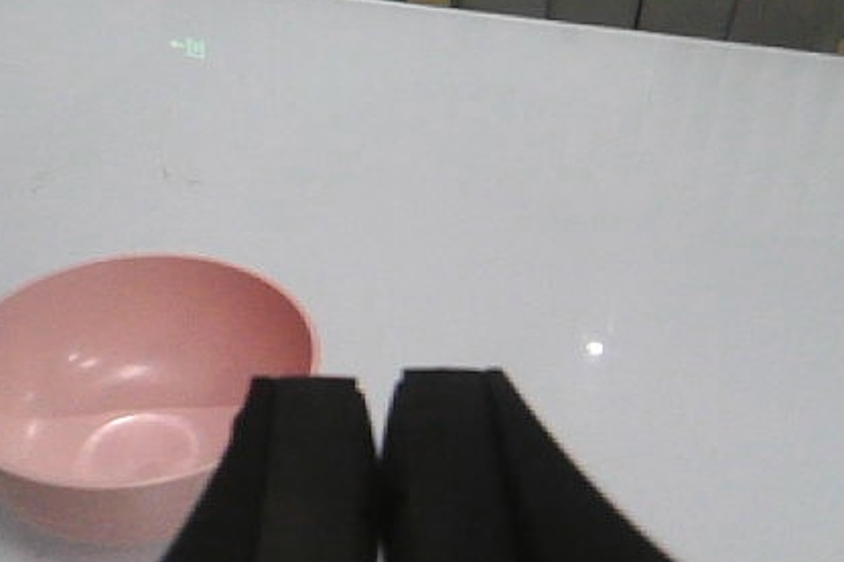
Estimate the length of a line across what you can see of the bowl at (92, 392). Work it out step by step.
Physical size ≈ 13.1 cm
Opposite edges: (5, 506), (216, 260)
Size in pixels = sqrt((216 - 5)^2 + (506 - 260)^2) = 324 px
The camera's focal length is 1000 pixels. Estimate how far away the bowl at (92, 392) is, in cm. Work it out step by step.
Distance = focal length * physical size / size in pixels = 1000 * 13.1 / 324 = 40.4 cm
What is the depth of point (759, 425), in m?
0.443
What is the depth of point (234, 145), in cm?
66.2
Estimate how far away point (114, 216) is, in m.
0.571
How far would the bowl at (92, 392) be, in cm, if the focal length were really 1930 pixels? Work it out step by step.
Distance = focal length * physical size / size in pixels = 1930 * 13.1 / 324 = 78.0 cm
